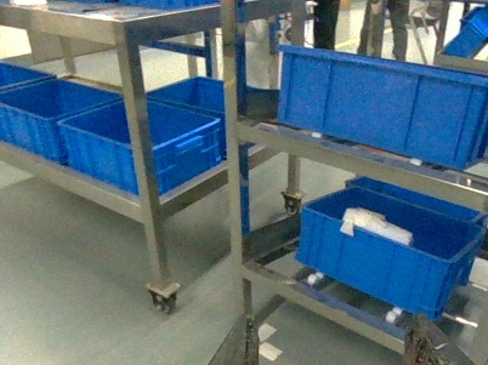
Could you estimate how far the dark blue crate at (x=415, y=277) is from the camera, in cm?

115.9 cm.

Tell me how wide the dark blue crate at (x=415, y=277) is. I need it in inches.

17.6 in.

